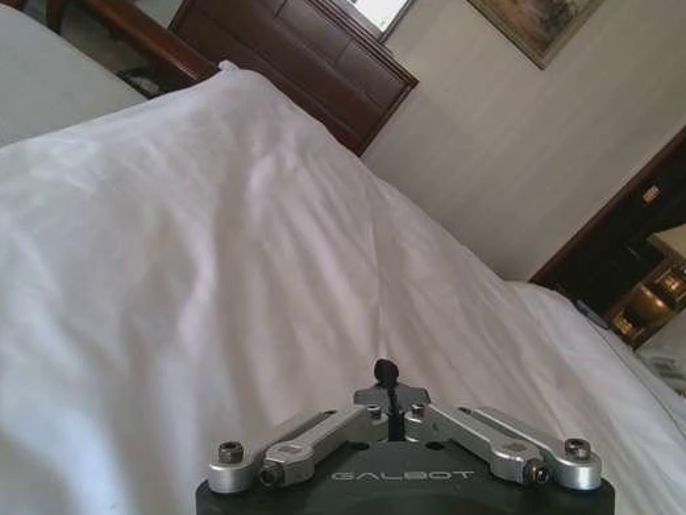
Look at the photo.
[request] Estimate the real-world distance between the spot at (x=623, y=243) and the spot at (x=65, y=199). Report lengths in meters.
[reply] That's roughly 3.67 m.
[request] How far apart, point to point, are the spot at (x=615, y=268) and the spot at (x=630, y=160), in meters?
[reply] The distance is about 0.73 m.
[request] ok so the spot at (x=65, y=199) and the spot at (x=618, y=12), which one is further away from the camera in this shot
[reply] It would be the spot at (x=618, y=12).
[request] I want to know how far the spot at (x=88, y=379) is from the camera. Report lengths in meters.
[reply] That's 0.29 m.
